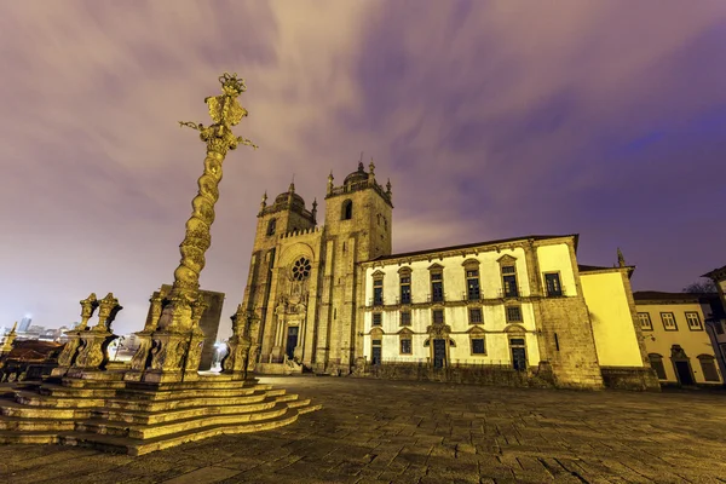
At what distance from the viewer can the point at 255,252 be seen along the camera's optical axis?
40000 millimetres

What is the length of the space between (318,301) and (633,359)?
86.2ft

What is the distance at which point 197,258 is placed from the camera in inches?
353

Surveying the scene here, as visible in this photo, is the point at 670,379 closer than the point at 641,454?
No

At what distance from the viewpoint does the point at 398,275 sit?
91.2 feet

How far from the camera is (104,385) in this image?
670cm

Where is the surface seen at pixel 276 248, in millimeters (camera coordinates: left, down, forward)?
(11079, 852, 38500)

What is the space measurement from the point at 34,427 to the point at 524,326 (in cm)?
2425

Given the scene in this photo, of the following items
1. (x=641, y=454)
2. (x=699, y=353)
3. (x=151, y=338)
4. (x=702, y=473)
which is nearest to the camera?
(x=702, y=473)

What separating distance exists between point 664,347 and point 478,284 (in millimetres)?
17404

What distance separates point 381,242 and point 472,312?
14020mm

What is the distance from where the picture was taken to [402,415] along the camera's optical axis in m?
7.97

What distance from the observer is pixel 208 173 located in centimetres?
967

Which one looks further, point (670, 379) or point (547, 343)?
point (670, 379)

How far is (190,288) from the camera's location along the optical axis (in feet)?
28.2

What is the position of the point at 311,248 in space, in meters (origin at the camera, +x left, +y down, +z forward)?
(6.14, 0.79, 35.91)

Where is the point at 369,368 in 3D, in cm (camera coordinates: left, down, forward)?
(-58, 1094, 2602)

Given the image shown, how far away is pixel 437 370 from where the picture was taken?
75.8ft

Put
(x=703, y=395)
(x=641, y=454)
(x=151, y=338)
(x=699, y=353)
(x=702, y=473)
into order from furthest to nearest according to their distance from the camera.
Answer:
(x=699, y=353)
(x=703, y=395)
(x=151, y=338)
(x=641, y=454)
(x=702, y=473)

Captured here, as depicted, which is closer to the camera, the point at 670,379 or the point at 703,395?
the point at 703,395

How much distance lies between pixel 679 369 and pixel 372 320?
84.2 ft

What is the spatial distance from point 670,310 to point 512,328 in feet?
53.3

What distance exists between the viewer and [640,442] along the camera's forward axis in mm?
5805
